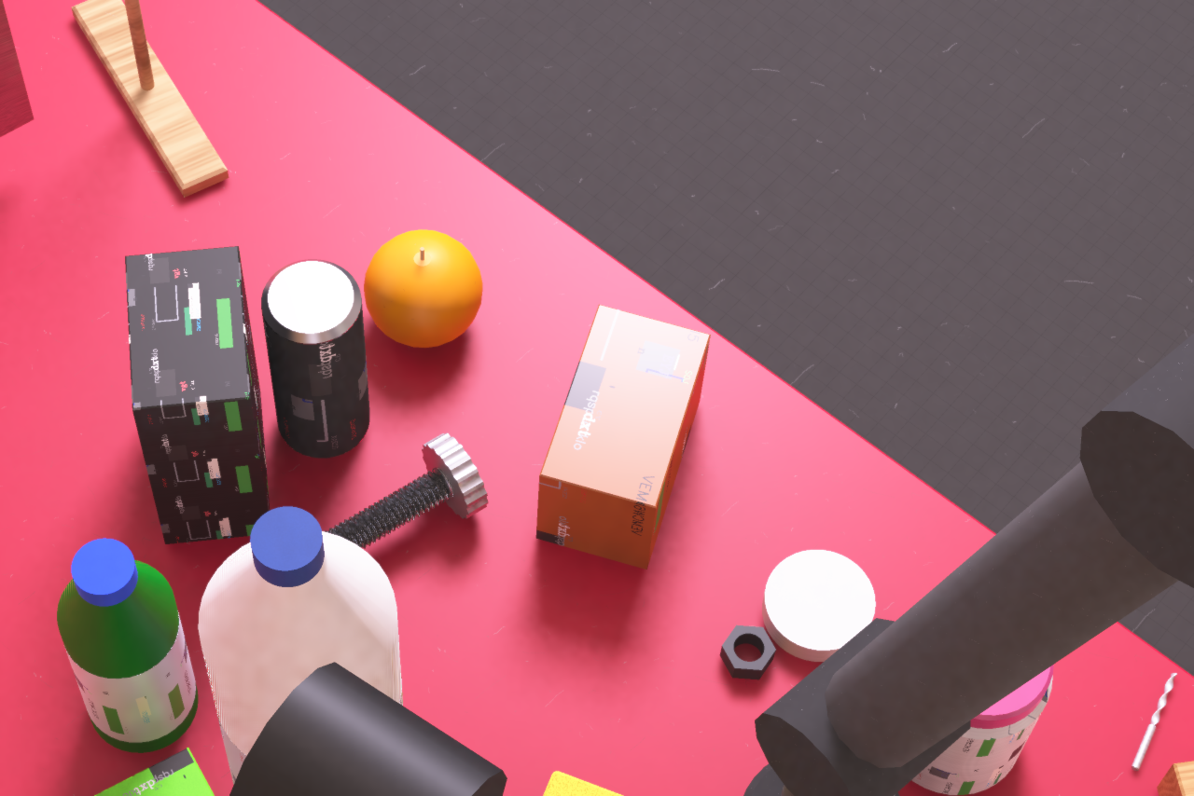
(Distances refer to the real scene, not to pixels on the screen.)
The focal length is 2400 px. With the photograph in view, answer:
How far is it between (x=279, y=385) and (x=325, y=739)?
2.015 feet

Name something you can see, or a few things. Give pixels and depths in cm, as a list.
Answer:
- nut (752, 638): 132.0 cm
- bottle (292, 623): 102.1 cm

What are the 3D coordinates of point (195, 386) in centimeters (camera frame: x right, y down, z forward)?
(-20.3, -0.6, 121.7)

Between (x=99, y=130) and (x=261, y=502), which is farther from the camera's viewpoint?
(x=99, y=130)

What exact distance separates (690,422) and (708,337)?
6.1 cm

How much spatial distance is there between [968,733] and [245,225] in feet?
1.77

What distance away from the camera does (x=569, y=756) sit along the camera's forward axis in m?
1.29

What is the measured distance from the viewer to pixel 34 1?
5.013 feet

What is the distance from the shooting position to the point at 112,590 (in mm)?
1143

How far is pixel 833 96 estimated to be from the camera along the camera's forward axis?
89.91 inches

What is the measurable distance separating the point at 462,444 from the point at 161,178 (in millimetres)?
260

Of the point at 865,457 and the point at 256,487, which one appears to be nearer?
the point at 256,487

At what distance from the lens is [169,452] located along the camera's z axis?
1251mm

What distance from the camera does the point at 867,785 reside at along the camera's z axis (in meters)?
1.08

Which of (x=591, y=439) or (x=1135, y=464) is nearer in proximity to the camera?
(x=1135, y=464)

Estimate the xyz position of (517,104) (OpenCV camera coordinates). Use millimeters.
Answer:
(-75, -276, 2262)

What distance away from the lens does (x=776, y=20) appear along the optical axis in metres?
2.33

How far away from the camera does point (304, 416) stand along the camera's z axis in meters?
1.33
